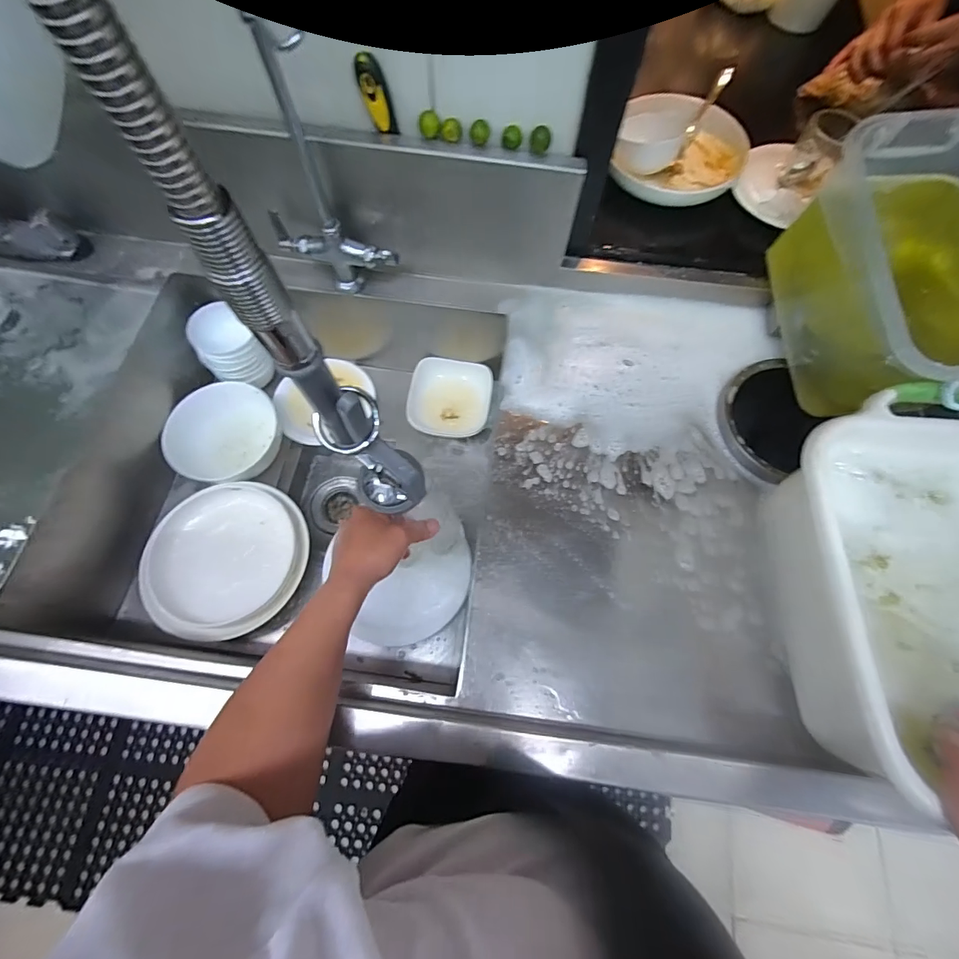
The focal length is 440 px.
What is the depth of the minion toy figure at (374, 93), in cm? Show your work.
Endpoints: (360, 51), (389, 135)
Real size ≈ 10.5 cm
Size in the image = √((389 - 360)² + (135 - 51)²) = 89 px
Depth = focal length × real size / size in the image = 440 × 10.5 / 89 = 51.9 cm
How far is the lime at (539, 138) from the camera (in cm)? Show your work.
Endpoints: (541, 125), (541, 156)
Real size ≈ 3.9 cm
Size in the image = 156 - 125 = 31 px
Depth = focal length × real size / size in the image = 440 × 3.9 / 31 = 55.4 cm
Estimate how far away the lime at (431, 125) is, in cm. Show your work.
Endpoints: (429, 109), (429, 140)
Real size ≈ 3.9 cm
Size in the image = 140 - 109 = 31 px
Depth = focal length × real size / size in the image = 440 × 3.9 / 31 = 55.4 cm
